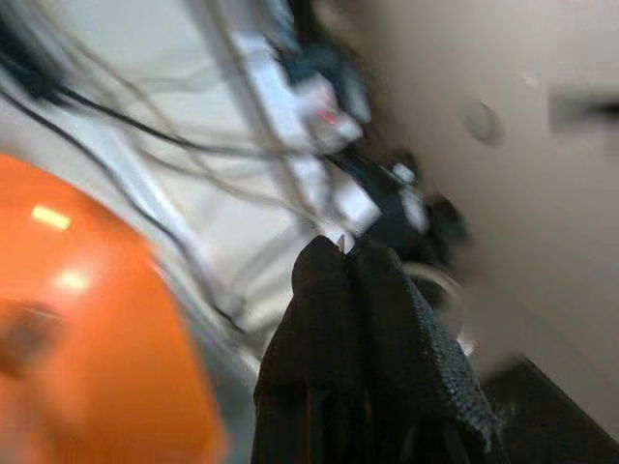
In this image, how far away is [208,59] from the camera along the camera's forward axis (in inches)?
17.48

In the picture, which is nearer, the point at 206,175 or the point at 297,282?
the point at 297,282

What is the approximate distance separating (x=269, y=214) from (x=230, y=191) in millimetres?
68

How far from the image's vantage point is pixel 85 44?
0.39m

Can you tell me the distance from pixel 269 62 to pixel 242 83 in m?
0.05

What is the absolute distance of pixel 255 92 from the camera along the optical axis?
0.46 metres

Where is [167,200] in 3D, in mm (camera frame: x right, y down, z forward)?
(-189, -43, 507)

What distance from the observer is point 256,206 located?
55.8 cm

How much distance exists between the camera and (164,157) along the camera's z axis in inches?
18.89

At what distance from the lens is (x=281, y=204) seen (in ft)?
1.87

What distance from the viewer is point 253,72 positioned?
444 millimetres

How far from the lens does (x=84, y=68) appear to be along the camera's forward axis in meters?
0.39

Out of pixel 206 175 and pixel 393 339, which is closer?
pixel 393 339

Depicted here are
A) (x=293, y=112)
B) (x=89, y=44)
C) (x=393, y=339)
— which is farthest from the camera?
(x=293, y=112)

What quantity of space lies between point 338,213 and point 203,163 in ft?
0.64

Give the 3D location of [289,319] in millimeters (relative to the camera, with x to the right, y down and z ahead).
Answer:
(-4, 15, 68)

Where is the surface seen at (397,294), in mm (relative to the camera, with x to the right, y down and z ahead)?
(15, 11, 70)

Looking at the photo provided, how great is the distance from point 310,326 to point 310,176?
47.5 cm

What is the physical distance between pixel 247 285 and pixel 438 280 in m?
0.29

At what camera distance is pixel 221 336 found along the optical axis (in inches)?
21.82

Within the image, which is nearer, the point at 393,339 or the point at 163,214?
the point at 393,339

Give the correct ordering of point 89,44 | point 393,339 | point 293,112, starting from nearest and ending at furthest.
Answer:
point 393,339
point 89,44
point 293,112
